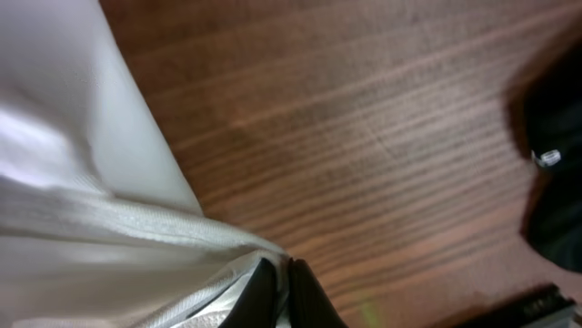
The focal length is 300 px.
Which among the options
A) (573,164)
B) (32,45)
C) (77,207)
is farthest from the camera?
(573,164)

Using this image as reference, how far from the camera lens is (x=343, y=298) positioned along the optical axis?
179 mm

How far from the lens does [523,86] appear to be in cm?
13.4

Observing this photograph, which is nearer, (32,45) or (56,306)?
(32,45)

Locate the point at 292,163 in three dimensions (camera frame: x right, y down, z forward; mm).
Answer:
(2, 0, 125)

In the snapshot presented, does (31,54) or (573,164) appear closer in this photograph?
(31,54)

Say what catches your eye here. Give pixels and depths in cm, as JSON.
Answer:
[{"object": "T-shirt", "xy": [82, 210], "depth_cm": 10.9}]

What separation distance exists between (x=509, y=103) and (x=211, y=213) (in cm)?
14.6

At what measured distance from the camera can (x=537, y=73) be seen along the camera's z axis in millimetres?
133

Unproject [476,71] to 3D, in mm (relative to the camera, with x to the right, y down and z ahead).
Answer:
(80, -39, 124)

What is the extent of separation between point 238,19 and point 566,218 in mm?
218

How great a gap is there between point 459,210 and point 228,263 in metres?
0.129

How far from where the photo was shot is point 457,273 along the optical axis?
0.646 ft

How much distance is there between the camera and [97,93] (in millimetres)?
93

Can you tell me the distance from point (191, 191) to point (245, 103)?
4.3 centimetres

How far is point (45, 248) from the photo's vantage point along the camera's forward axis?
11.2 cm

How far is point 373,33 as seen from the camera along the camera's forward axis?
0.106 metres

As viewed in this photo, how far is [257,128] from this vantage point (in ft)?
0.372
